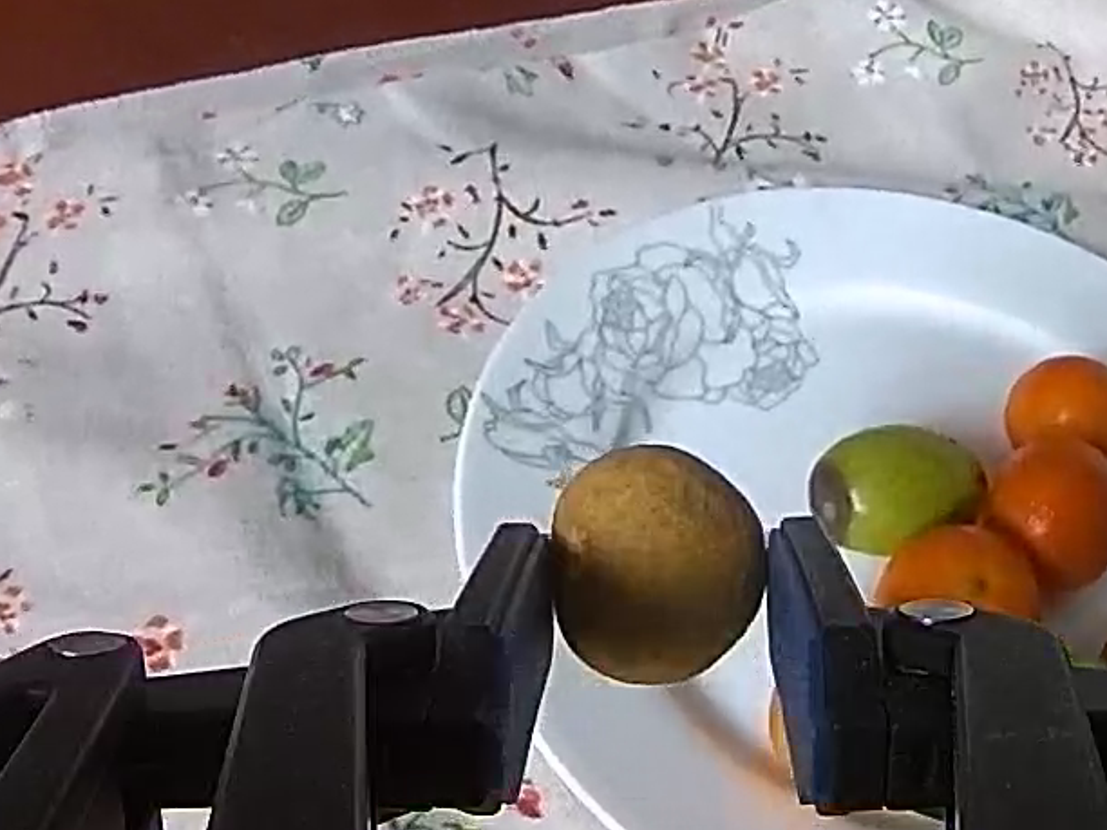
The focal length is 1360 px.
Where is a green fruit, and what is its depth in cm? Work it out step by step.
Position in the image: (883, 485)
Opposite edges: (868, 429), (917, 534)
Size in pixels = √((917 − 868)² + (534 − 429)²) = 116 px
Real size ≈ 2.3 cm
Depth = focal length × real size ÷ size in pixels = 1360 × 2.3 ÷ 116 = 27.0 cm
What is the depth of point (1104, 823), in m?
0.07
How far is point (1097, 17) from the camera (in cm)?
43.5
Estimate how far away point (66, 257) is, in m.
0.30
